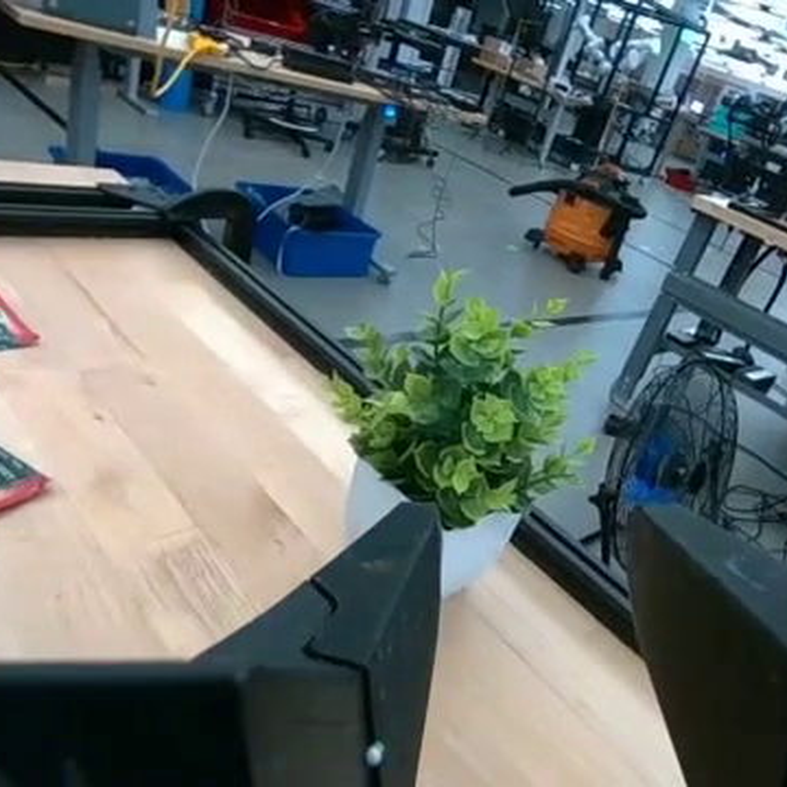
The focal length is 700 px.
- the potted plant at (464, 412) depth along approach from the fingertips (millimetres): 179
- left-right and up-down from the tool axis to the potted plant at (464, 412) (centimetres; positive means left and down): +1, +5
